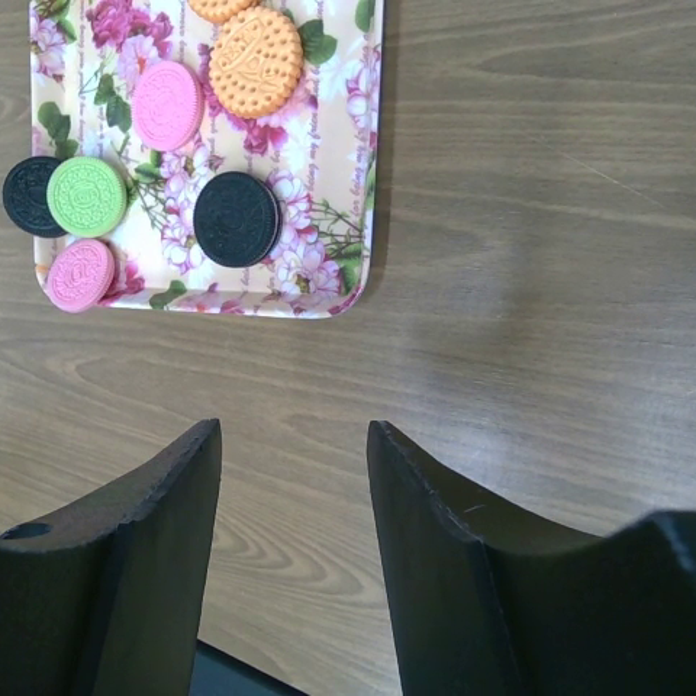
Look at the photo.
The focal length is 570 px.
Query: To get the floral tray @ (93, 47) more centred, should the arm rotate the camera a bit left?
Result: yes
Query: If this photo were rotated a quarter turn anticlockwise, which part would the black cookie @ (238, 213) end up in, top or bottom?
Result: bottom
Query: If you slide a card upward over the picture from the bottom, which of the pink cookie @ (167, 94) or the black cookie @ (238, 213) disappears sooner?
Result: the black cookie
